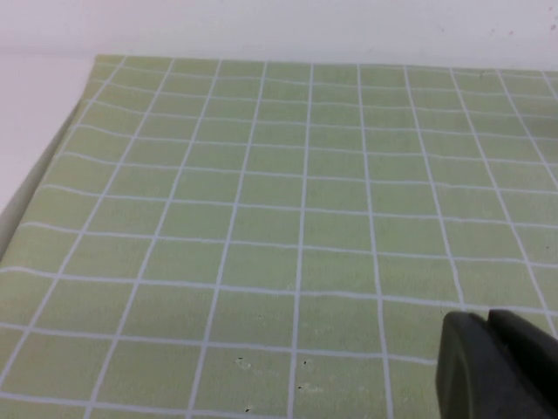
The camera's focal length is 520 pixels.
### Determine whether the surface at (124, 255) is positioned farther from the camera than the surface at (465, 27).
No.

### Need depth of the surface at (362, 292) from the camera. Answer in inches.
12.4

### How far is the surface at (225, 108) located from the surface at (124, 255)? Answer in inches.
8.0

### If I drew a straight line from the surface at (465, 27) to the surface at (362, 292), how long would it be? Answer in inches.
14.7

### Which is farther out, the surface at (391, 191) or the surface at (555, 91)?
surface at (555, 91)

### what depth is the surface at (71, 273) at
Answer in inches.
12.8

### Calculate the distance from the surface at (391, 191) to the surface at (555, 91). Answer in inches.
10.2

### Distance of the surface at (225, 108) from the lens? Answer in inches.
19.2

